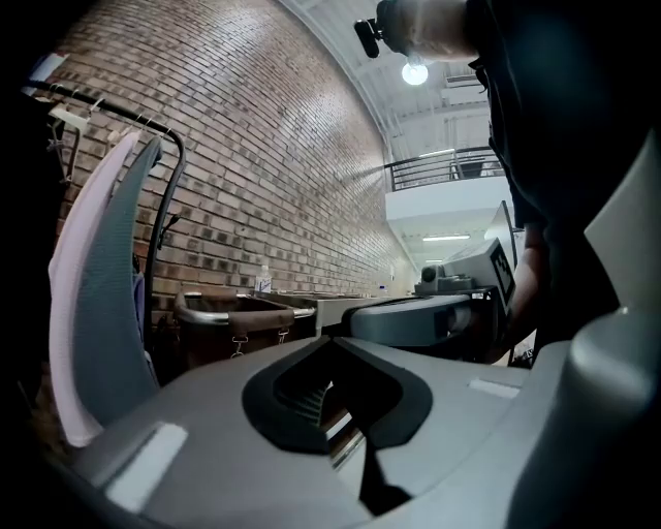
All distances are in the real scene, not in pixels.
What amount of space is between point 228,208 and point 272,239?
0.924 ft

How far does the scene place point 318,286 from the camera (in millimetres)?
1167

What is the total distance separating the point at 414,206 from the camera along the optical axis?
2633mm

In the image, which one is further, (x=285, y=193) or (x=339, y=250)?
(x=339, y=250)

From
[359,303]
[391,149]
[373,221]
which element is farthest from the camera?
[391,149]

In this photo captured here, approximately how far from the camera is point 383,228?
2731mm

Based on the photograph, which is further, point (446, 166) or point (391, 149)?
point (391, 149)

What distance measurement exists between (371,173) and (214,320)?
282.7cm

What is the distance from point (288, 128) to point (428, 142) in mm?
4540

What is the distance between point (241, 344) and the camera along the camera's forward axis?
0.265 m

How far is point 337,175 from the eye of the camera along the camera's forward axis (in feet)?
4.798

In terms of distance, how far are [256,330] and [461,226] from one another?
12.928 feet

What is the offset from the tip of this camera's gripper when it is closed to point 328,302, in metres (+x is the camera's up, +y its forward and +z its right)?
(-0.064, 0.346, -0.012)

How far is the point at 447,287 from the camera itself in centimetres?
14.1

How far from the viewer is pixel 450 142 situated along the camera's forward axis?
302.0 centimetres

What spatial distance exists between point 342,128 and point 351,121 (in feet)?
1.878

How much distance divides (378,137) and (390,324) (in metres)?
4.600

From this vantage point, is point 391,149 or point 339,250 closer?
point 339,250

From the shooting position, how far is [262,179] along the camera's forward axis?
783mm

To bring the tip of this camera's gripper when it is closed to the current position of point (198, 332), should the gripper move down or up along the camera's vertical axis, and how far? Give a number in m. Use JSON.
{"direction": "down", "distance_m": 0.079}

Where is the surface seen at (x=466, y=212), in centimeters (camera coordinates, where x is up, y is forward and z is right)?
(88.4, 215.9, 238.3)

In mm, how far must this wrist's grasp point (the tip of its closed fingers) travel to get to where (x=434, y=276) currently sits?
130

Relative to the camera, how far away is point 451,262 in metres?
0.149

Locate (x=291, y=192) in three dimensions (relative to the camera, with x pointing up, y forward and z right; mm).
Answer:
(464, 968, -255)

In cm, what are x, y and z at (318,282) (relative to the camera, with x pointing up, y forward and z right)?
(-15.1, 116.9, -8.8)

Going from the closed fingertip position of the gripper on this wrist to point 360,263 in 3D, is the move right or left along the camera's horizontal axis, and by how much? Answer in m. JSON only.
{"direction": "right", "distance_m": 0.357}

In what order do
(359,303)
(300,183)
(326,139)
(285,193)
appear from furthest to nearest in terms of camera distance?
(326,139) → (300,183) → (285,193) → (359,303)
